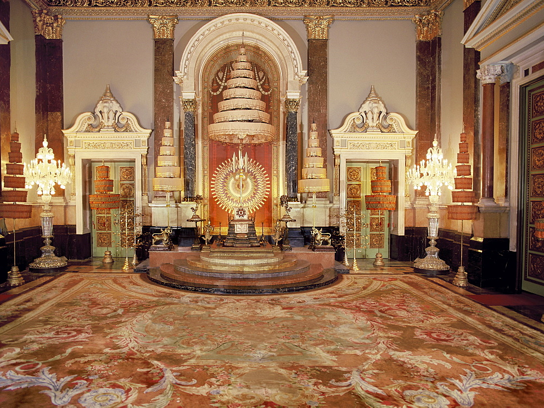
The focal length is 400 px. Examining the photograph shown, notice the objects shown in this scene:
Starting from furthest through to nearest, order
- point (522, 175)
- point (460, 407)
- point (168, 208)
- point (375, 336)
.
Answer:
point (168, 208)
point (522, 175)
point (375, 336)
point (460, 407)

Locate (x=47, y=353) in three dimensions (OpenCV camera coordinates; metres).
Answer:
(-1.92, 1.27, 3.42)

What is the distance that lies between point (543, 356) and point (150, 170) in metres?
7.44

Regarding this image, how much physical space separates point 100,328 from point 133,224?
4644 millimetres

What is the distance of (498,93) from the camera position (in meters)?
6.27

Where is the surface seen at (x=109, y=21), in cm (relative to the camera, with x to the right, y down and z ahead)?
(-350, -393, 863)

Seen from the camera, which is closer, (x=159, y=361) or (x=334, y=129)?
(x=159, y=361)

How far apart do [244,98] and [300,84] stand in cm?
222

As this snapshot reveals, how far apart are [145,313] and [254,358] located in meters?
1.80

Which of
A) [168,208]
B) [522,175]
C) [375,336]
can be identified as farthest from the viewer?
[168,208]

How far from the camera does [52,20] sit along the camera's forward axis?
8.47 metres

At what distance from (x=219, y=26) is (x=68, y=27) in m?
3.24

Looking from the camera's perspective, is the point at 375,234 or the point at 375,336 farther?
the point at 375,234

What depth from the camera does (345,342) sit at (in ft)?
12.1

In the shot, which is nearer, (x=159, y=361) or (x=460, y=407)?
(x=460, y=407)

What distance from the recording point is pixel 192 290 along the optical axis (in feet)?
18.6

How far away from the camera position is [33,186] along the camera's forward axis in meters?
8.06

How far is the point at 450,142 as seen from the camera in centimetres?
802

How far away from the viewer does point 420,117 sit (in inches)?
336

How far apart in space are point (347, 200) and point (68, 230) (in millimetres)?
6073

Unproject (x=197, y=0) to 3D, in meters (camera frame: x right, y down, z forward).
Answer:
(-1.57, -4.30, 8.47)

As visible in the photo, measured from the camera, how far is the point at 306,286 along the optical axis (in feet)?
19.0

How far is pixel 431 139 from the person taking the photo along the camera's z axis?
28.0 ft
